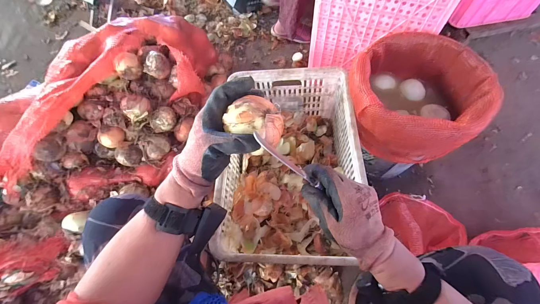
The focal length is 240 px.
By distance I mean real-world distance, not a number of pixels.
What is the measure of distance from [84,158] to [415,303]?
34.89 inches

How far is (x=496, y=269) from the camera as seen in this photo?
313mm

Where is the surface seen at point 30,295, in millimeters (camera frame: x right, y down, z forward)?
(-732, 439, 724)

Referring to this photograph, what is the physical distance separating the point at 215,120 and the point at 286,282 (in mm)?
616

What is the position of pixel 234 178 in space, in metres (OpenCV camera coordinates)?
(-0.104, 0.077, 0.686)

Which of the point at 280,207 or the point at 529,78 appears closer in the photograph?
the point at 280,207

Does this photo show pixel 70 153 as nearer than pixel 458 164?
Yes

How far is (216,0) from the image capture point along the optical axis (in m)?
1.24

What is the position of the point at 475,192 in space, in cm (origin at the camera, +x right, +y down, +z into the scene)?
(73.9, 14.5, 85.3)

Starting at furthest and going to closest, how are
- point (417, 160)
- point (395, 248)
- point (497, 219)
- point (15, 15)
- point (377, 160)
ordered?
1. point (15, 15)
2. point (497, 219)
3. point (377, 160)
4. point (417, 160)
5. point (395, 248)

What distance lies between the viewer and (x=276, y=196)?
2.149 feet

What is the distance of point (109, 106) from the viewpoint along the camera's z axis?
73.4 cm

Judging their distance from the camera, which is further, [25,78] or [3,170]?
[25,78]

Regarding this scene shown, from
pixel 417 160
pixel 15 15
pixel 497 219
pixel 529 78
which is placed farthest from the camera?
pixel 15 15

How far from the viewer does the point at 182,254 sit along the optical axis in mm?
409

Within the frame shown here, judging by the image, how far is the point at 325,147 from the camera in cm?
85.9

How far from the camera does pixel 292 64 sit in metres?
1.10

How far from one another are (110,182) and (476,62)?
1.04 metres

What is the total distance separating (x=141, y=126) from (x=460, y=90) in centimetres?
92.1

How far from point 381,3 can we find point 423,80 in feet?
0.85

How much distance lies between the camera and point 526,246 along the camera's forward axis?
743 mm

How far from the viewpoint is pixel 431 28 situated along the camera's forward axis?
0.63 meters

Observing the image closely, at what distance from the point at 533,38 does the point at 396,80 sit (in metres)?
1.01
